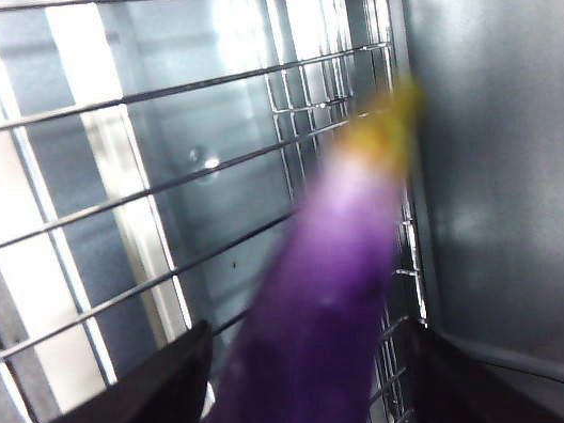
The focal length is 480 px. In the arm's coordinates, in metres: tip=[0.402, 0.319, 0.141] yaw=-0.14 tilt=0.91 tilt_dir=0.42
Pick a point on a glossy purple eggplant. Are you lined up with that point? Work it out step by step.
Glossy purple eggplant: at (314, 339)
Going straight down, the gripper lands at: (310, 335)
Offset right in the picture: about -0.001 m
Offset up in the picture: about -0.001 m
Picture right, in the arm's axes = (cos(yaw), sin(yaw)) = (cos(-0.14), sin(-0.14)) = (0.990, -0.140)
Picture up, in the arm's axes = (-sin(yaw), cos(yaw)) = (0.140, 0.990)
Move = offset right * picture right + offset up * picture up = -0.001 * (0.990, -0.140) + (-0.001) * (0.140, 0.990) = (-0.001, -0.001) m
Target = tip + move = (0.402, 0.319) + (-0.001, -0.001) = (0.401, 0.318) m
Length of the move = sqrt((-0.001)^2 + (-0.001)^2) = 0.001 m
Lined up (within 0.02 m)? 0.001 < 0.02, so yes
